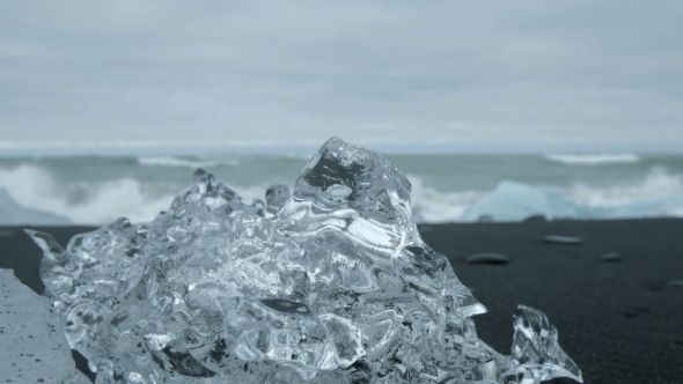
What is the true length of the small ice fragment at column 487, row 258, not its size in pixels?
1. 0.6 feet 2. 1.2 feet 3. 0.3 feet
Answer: 1. 0.6 feet
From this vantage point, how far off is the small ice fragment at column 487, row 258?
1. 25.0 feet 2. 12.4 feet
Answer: 2. 12.4 feet
